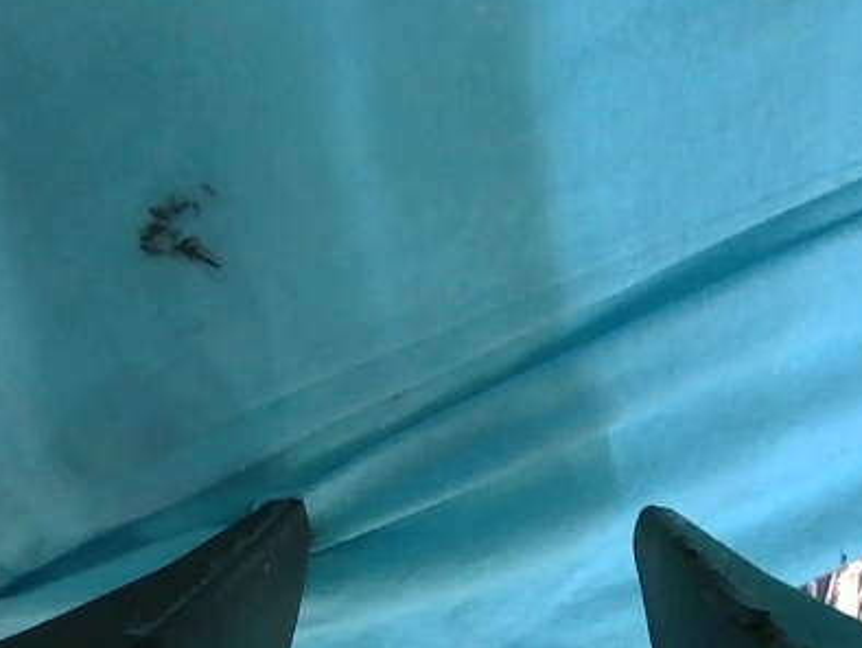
Input: hmm, the blue cloth at column 742, row 206... left of my hand or right? Reply in plain English.
Output: To reach the blue cloth at column 742, row 206, the hand has to go right.
Input: How much more must the gripper move forward for its fingers to be level with the blue cloth at column 742, row 206? Reply in plain English.
Output: The along-axis distance from the fingertips to the blue cloth at column 742, row 206 works out to 0.042 m.
